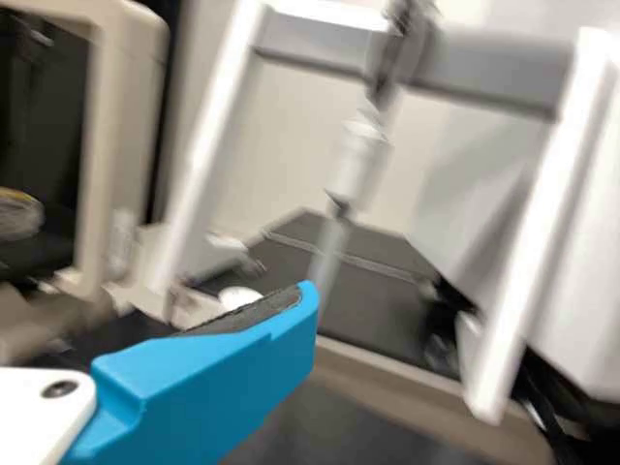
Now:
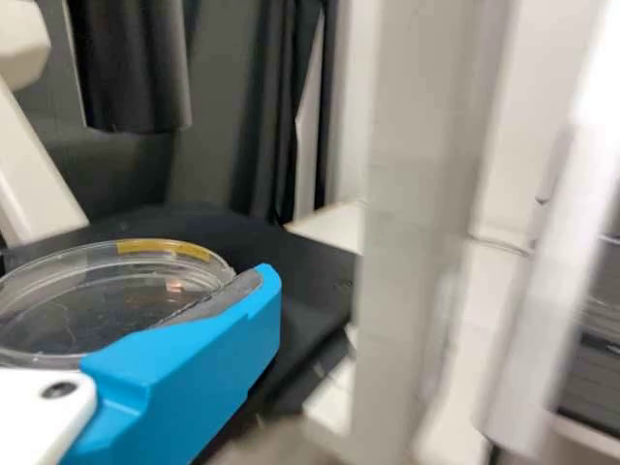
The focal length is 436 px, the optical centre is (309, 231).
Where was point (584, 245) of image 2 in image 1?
[177, 232]
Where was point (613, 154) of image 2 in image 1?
[185, 194]
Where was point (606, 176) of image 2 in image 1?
[183, 203]
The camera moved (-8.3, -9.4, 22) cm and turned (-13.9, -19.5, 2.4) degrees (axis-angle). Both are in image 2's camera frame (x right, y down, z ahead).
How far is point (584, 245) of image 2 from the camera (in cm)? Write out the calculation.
Same point in image 1: (177, 232)
Lens distortion: small
With the camera's turn undone = (177, 232) rotated by (13.9, 19.5, -2.4) degrees = (326, 128)
Shift in x = 326 - 584 = -258 px
Pixels from centre = 326 - 309 = 17 px
Depth = (focal length * move right - pixels from centre * move ahead) / shift = (436 * (-8.3) - 17 * 22) / (-258) = (-3618.8 - 374) / (-258) = -3992.8 / (-258) = 15.5 cm
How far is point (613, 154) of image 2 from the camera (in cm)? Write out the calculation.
Same point in image 1: (185, 194)
Lens distortion: small
With the camera's turn undone = (185, 194) rotated by (13.9, 19.5, -2.4) degrees = (331, 88)
Shift in x = 331 - 613 = -282 px
Pixels from centre = 331 - 309 = 22 px
Depth = (focal length * move right - pixels from centre * move ahead) / shift = (436 * (-8.3) - 22 * 22) / (-282) = (-3618.8 - 484) / (-282) = -4102.8 / (-282) = 14.5 cm
